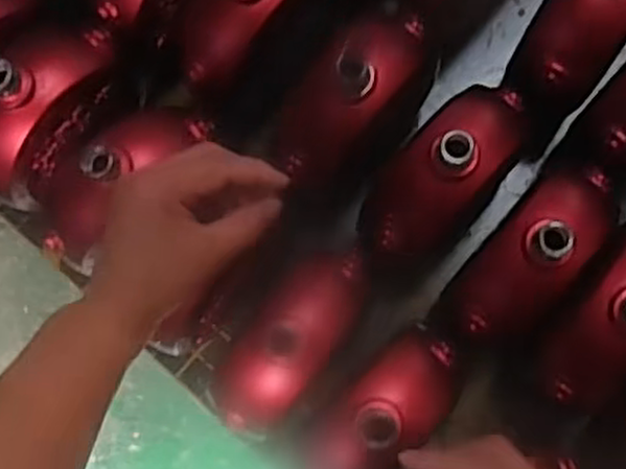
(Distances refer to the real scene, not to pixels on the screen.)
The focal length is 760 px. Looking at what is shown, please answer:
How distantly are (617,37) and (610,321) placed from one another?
18.4 centimetres

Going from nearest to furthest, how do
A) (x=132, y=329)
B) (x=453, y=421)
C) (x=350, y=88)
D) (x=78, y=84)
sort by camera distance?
(x=132, y=329) < (x=350, y=88) < (x=78, y=84) < (x=453, y=421)

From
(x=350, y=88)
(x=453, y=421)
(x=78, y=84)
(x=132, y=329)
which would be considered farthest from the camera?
(x=453, y=421)

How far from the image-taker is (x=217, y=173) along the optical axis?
1.403ft

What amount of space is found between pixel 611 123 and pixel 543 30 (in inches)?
3.00

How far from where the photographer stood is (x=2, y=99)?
499 mm

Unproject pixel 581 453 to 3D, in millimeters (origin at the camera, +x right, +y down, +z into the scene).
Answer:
(203, 166, 564)

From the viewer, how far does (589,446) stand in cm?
55.9

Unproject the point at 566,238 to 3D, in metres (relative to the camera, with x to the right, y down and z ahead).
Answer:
(0.148, 0.003, 0.444)

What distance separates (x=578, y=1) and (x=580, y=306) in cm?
19.5

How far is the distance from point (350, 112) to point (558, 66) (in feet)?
0.472

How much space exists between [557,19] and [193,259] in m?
0.284

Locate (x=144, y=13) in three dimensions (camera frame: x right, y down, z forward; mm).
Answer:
(-118, -155, 546)

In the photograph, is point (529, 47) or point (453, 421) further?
point (453, 421)

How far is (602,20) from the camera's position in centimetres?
49.2

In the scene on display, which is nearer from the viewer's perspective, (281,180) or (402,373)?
(281,180)

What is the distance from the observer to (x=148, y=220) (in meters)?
0.410

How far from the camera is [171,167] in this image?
16.59 inches

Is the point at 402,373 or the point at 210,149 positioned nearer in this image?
the point at 210,149

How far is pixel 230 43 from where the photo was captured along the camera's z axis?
0.520 m

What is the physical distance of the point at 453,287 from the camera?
527mm

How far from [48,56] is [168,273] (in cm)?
20.8

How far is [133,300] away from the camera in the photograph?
0.407 meters
